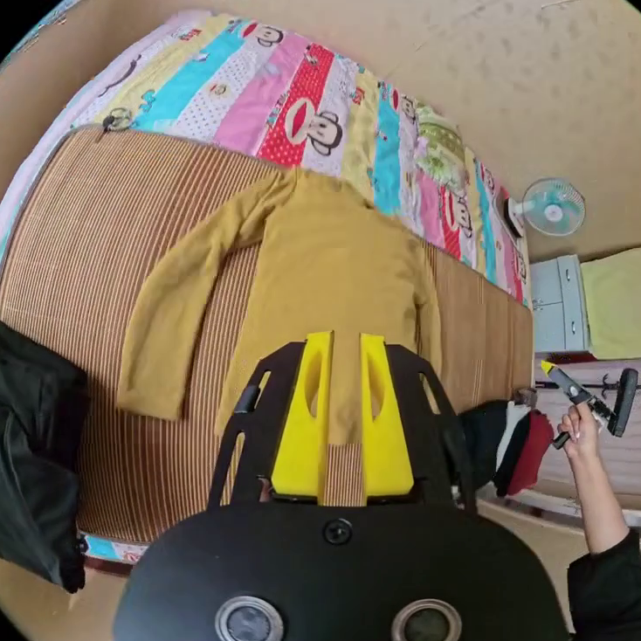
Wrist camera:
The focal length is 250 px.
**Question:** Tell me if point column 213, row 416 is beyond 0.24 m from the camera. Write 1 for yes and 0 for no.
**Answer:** 1

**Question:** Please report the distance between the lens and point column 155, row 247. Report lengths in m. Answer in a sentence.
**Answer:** The camera's distance to point column 155, row 247 comes out to 0.46 m.

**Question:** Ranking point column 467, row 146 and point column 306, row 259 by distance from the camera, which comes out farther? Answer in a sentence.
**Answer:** Checking point column 467, row 146 against point column 306, row 259, the farther from the camera turns out to be point column 467, row 146.

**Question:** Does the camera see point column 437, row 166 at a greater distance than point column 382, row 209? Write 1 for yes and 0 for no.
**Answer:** 1

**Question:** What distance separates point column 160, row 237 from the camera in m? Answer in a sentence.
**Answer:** From the viewpoint of this photo, point column 160, row 237 is 0.47 m away.

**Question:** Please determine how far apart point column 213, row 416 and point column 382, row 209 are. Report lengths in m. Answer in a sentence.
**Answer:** The vector from point column 213, row 416 to point column 382, row 209 has a length of 0.79 m.

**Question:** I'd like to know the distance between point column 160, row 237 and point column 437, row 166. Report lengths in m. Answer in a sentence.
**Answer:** The estimated distance from point column 437, row 166 to point column 160, row 237 is 1.19 m.

